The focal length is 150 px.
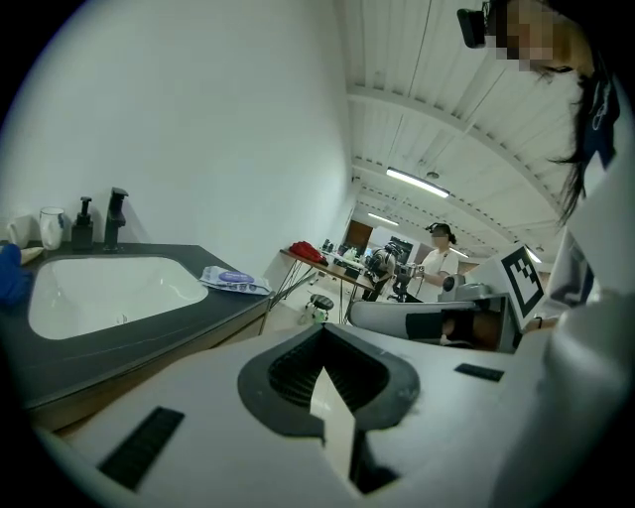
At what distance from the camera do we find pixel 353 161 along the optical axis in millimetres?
3166

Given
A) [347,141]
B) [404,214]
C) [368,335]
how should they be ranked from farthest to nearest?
[404,214]
[347,141]
[368,335]

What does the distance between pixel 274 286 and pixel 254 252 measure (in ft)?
2.407

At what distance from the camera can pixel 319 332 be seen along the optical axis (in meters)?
0.095

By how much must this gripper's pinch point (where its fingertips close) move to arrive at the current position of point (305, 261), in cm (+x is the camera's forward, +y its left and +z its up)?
(142.8, 15.3, -4.1)

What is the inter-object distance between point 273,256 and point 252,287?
3.376 feet

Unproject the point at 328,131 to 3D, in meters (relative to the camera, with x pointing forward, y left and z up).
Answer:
(1.442, -0.112, 1.388)

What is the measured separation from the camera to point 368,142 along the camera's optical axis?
2.420 metres

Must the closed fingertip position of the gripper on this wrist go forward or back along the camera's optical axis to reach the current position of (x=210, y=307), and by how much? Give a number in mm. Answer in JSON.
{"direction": "forward", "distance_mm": 196}

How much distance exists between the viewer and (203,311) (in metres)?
0.282

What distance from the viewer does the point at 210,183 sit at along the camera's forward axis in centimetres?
56.0

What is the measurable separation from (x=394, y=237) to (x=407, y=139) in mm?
3182

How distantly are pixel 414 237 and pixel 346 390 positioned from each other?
18.079 feet

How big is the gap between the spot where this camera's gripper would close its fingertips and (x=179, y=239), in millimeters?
747

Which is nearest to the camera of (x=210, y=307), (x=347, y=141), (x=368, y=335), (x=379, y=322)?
(x=368, y=335)

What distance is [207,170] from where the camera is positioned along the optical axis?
20.26 inches

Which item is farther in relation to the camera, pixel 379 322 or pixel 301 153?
pixel 301 153

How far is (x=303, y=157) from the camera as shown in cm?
121.6

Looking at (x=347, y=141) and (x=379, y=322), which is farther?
(x=347, y=141)

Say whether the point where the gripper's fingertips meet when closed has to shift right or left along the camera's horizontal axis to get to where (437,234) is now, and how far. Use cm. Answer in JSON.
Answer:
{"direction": "right", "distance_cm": 128.9}

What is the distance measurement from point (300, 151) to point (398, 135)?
6.547ft

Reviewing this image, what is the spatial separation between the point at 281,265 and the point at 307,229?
2.132 feet

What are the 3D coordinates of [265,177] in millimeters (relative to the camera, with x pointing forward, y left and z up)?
(896, 353, 497)

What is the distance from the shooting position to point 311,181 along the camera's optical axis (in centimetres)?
158.1

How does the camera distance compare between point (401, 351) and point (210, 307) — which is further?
point (210, 307)

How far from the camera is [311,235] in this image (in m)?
2.352

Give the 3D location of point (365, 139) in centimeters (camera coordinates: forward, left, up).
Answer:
(237.5, -87.9, 214.2)
